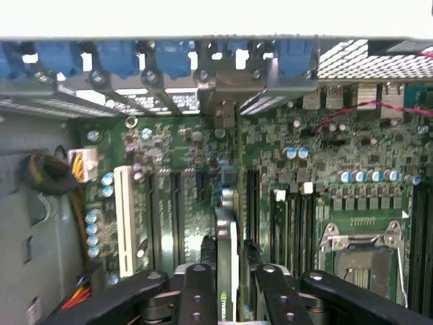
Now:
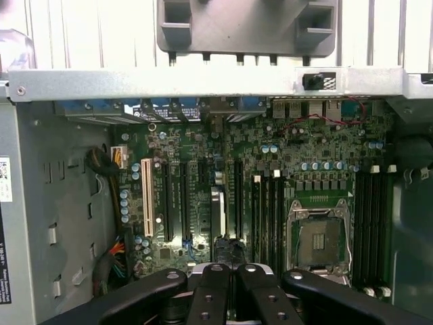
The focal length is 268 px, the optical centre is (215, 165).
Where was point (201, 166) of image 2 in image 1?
[200, 176]
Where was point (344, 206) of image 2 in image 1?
[397, 231]
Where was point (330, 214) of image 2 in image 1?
[378, 243]
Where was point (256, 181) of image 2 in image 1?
[278, 198]
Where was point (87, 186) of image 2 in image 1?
[23, 212]
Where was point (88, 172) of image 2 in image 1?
[24, 190]
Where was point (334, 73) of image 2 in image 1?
out of view
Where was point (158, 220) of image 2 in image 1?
[140, 253]
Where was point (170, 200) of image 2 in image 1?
[157, 224]
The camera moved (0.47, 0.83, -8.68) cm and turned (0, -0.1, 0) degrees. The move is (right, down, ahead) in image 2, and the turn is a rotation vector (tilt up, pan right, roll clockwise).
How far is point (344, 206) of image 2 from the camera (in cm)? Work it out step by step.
Same point in image 1: (397, 231)
Lens distortion: small
Corrected for the turn = (397, 231) rotated by (0, 0.1, 0) degrees = (398, 231)
Parallax in x = 398 - 344 = 54 px
Pixels from centre = 398 - 215 = 183 px
Depth = (focal length * move right - pixels from centre * move ahead) / parallax = (268 * 0.47 - 183 * (-8.68)) / 54 = (125.96 - (-1588.44)) / 54 = 1714.4 / 54 = 31.7 cm
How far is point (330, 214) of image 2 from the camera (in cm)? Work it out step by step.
Same point in image 1: (378, 243)
Lens distortion: small
Corrected for the turn = (378, 243) rotated by (0, 0.1, 0) degrees = (379, 243)
Parallax in x = 379 - 330 = 49 px
Pixels from centre = 379 - 215 = 164 px
Depth = (focal length * move right - pixels from centre * move ahead) / parallax = (268 * 0.47 - 164 * (-8.68)) / 49 = (125.96 - (-1423.52)) / 49 = 1549.48 / 49 = 31.6 cm
